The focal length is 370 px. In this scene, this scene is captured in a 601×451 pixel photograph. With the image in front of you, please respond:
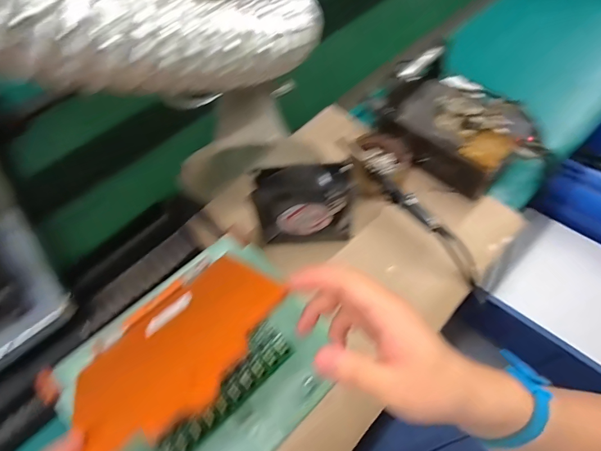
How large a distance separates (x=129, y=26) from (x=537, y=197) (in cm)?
122.7

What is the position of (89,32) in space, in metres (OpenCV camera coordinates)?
(-0.135, -0.124, 0.238)

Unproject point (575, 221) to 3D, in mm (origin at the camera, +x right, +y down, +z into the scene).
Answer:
(807, -11, 1093)

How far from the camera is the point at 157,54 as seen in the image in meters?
0.280

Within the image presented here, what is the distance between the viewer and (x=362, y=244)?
0.502m

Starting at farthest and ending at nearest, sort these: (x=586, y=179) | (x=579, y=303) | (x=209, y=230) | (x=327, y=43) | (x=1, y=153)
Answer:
(x=579, y=303) → (x=586, y=179) → (x=327, y=43) → (x=1, y=153) → (x=209, y=230)

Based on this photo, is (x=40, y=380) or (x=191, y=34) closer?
(x=191, y=34)

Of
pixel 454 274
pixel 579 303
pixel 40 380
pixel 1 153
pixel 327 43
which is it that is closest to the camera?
pixel 40 380

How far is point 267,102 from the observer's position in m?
0.492

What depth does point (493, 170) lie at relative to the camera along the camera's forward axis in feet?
1.504

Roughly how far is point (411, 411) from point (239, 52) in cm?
32.1

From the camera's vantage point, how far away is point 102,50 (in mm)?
247

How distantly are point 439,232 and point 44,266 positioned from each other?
1.579 feet

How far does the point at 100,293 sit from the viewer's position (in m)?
0.491

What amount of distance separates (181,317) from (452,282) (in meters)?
0.322

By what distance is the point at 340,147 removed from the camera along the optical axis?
0.514 metres

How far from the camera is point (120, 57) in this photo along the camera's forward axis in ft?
0.850

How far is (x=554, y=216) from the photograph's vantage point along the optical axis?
1.130m

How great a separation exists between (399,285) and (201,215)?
28.7 centimetres

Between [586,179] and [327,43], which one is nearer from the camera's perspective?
[327,43]

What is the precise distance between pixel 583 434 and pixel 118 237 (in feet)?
1.790

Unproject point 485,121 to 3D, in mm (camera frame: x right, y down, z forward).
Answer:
(241, -135, 485)

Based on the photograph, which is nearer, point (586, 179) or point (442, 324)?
point (442, 324)
